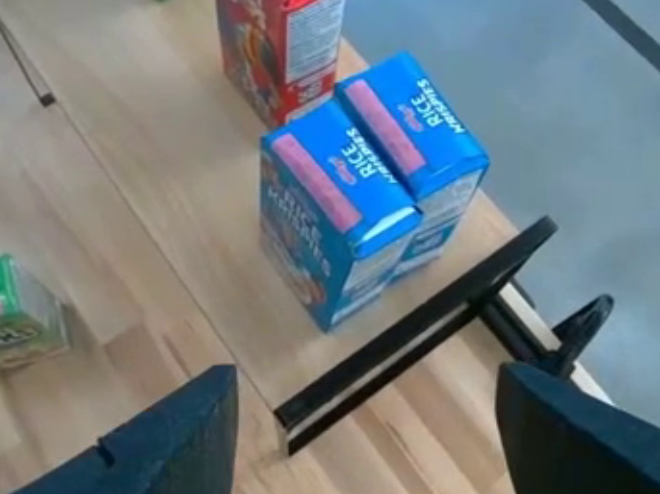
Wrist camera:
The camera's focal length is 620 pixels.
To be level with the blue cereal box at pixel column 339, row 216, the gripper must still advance 161 mm.
